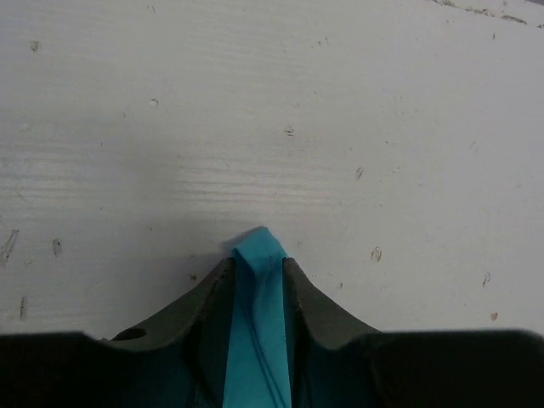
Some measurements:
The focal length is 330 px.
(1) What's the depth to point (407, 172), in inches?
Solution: 7 in
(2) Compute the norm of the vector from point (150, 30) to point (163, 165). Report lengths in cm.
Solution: 6 cm
